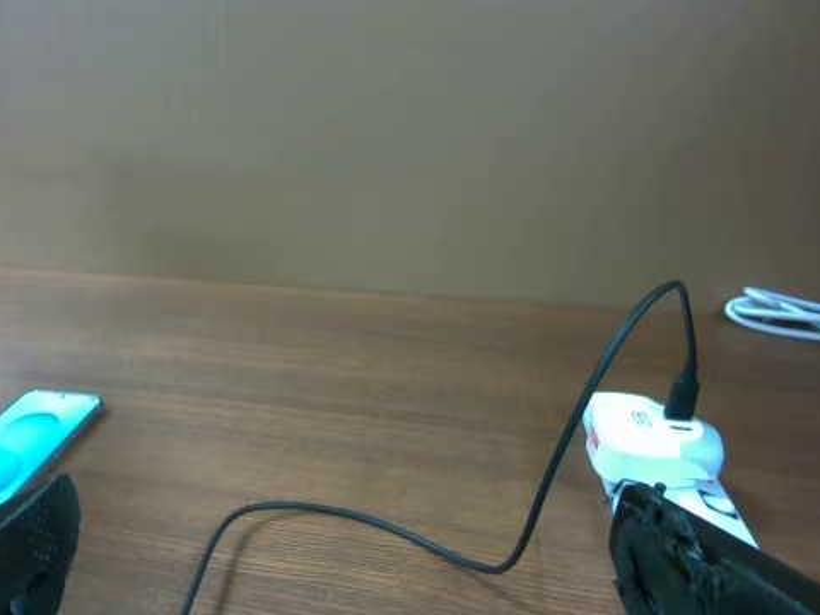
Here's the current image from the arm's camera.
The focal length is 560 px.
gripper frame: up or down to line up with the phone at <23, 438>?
down
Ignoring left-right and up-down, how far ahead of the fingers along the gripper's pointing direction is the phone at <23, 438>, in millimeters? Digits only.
239
